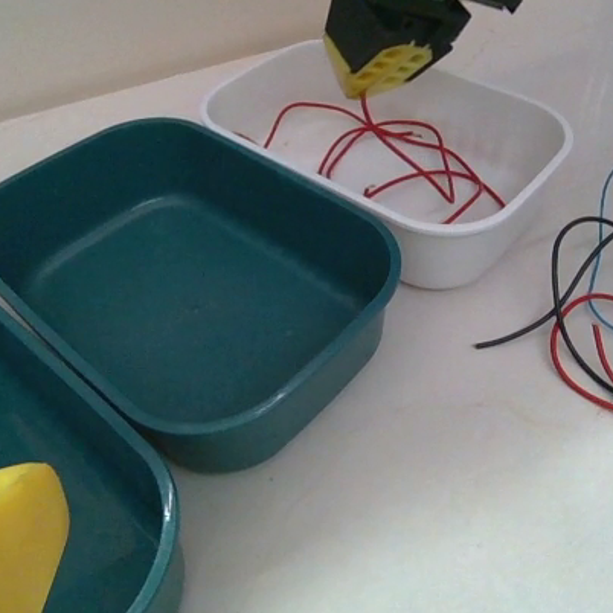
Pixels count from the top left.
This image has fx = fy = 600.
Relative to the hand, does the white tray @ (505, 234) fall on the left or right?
Right.

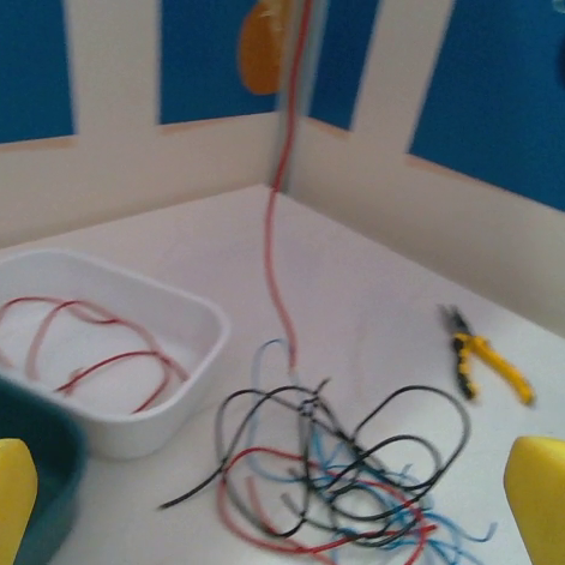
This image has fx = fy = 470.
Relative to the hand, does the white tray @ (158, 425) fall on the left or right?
Left.

